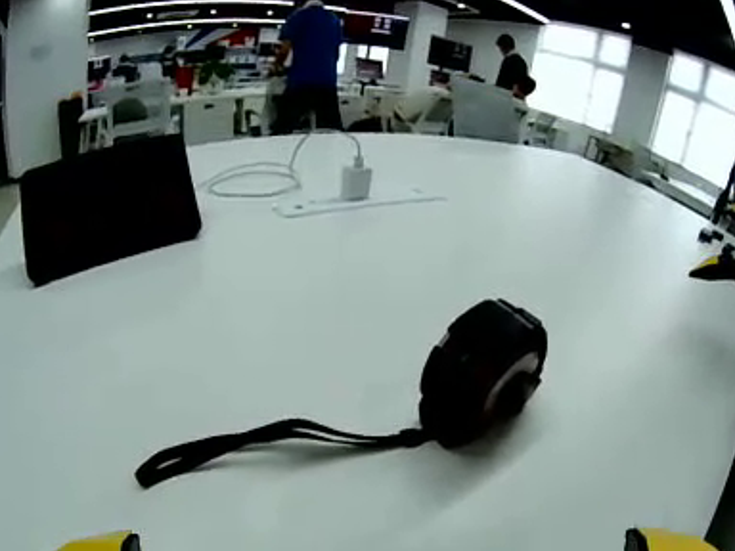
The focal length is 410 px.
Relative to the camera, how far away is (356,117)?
3.676m

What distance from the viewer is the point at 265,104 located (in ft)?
10.645

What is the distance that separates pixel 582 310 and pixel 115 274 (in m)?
0.534

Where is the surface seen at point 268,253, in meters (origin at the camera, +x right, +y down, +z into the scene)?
(-0.113, -0.027, 0.457)

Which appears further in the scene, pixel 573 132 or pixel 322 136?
pixel 573 132

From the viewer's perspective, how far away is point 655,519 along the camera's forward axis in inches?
7.39

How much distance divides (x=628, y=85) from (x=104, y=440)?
645.9cm

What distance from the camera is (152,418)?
0.787 feet

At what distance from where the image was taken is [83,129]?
2.657m

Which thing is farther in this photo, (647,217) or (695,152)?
(695,152)

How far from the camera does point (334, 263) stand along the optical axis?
0.450 meters

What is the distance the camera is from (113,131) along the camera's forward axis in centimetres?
240.6

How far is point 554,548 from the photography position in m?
0.178

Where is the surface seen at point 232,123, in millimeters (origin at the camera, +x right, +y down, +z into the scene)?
(-1137, -1307, 3139)

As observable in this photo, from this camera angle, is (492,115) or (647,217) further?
(492,115)

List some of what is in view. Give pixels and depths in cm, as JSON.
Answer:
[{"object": "tape measure", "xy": [481, 374], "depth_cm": 21.3}]

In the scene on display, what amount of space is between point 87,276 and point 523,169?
1128mm

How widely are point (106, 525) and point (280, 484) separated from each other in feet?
0.372
